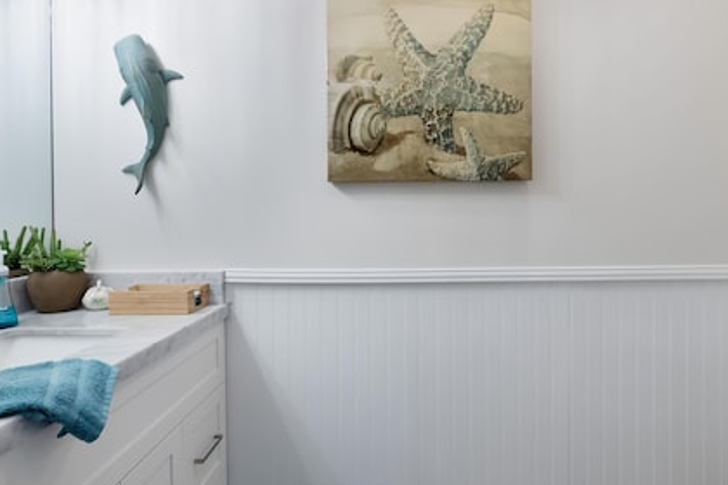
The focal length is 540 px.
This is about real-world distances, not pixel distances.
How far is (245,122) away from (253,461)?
1.12m

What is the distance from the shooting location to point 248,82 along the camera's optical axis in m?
1.77

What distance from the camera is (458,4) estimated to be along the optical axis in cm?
165

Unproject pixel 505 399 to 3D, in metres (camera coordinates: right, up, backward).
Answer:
(0.46, -0.50, -1.75)

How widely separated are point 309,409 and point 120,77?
1274 mm

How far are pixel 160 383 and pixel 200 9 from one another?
1.19m

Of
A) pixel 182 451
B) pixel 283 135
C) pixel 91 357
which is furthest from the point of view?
pixel 283 135

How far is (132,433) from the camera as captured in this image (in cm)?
123

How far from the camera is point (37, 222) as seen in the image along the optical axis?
1.80 meters

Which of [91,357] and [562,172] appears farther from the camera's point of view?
[562,172]

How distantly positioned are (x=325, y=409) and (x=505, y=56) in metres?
1.28

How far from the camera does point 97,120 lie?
1.84 metres

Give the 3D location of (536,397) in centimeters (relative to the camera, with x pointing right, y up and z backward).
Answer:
(56, -50, -175)

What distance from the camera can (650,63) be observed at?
1653mm

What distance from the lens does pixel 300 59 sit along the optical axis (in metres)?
1.75

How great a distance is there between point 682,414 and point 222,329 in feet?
4.94

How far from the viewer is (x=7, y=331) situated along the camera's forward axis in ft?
4.96

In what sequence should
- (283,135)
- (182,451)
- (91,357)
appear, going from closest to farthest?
(91,357), (182,451), (283,135)

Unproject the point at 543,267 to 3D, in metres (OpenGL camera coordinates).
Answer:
(0.58, -0.08, -1.71)

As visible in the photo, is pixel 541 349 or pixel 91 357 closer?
pixel 91 357

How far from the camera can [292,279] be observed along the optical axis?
1.79 meters

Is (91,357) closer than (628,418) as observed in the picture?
Yes

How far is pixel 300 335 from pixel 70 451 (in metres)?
0.86
